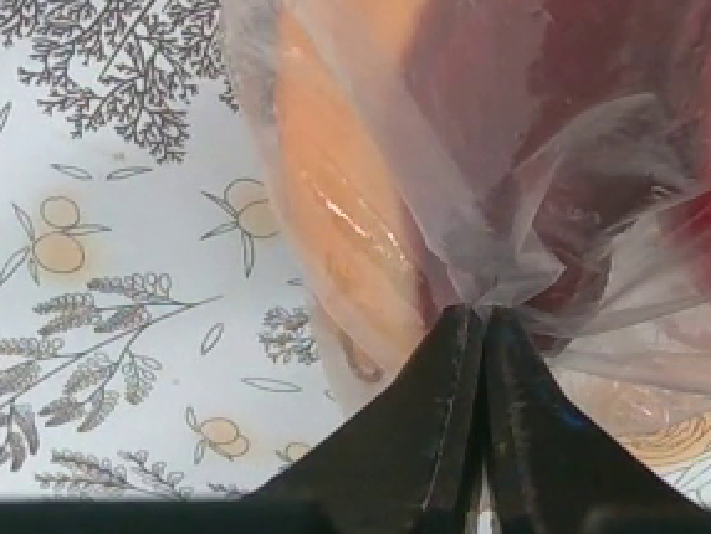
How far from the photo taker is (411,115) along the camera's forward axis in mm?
167

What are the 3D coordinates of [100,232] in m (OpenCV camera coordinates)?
(-0.055, -0.008, 0.223)

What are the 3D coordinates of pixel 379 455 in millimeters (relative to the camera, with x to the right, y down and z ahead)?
(2, 17, 89)

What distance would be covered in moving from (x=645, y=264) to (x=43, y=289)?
14.3cm

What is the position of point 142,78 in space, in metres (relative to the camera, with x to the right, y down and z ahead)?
(-0.042, -0.038, 0.199)

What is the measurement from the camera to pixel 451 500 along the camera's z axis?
79 millimetres

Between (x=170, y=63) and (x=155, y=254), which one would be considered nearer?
(x=170, y=63)

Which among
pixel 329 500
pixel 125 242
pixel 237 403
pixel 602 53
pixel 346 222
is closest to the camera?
pixel 329 500

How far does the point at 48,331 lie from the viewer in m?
0.241

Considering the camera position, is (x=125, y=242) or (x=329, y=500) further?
(x=125, y=242)

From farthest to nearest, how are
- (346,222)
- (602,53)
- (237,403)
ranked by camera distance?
(237,403)
(346,222)
(602,53)

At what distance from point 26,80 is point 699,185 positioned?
5.27 inches

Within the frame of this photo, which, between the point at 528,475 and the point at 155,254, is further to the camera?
the point at 155,254

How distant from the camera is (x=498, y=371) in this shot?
113mm

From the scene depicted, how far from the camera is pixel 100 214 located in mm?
220

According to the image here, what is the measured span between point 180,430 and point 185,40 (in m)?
0.106

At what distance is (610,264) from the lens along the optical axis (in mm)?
151

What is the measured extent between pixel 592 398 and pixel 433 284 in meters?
0.081

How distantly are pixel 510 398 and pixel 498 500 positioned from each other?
0.084ft

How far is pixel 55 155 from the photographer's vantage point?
21.3cm

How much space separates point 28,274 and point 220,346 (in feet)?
0.149

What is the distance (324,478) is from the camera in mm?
84

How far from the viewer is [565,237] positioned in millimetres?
151
